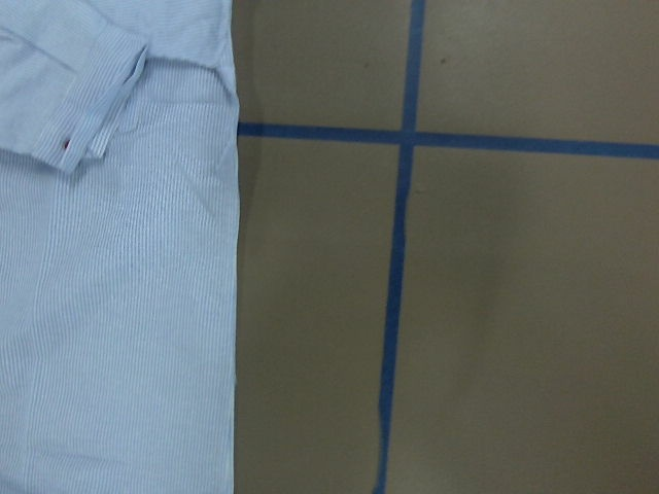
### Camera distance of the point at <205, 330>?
Around 33.6 centimetres

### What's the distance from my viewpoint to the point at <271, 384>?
Around 33.3 centimetres

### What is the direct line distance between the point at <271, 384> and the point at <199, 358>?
Around 5.4 centimetres

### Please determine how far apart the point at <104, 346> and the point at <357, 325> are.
Around 18.1 centimetres

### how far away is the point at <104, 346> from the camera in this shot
Around 33.9 centimetres

